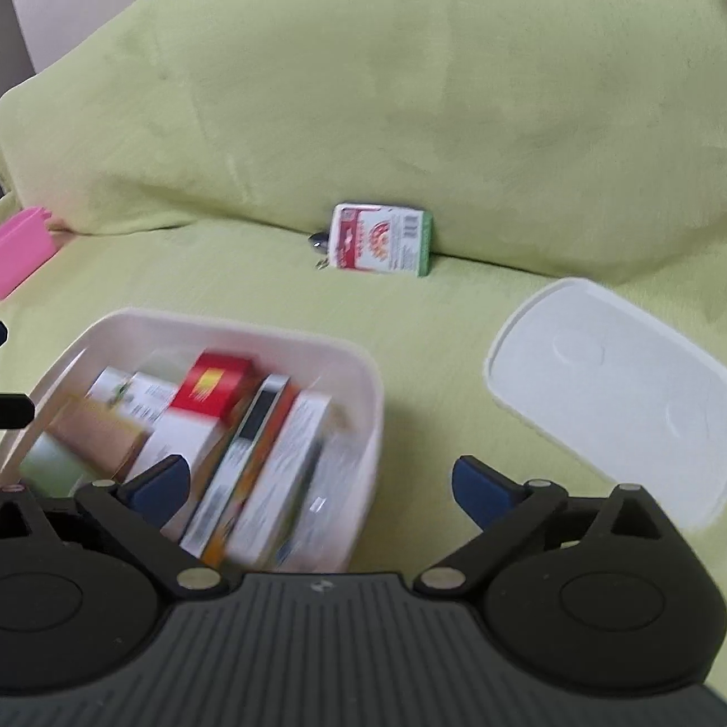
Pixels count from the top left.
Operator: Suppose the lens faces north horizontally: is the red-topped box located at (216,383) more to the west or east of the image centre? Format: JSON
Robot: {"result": "west"}
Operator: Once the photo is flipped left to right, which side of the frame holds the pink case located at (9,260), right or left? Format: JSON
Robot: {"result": "right"}
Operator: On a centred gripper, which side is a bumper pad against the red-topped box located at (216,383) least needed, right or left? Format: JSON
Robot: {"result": "right"}
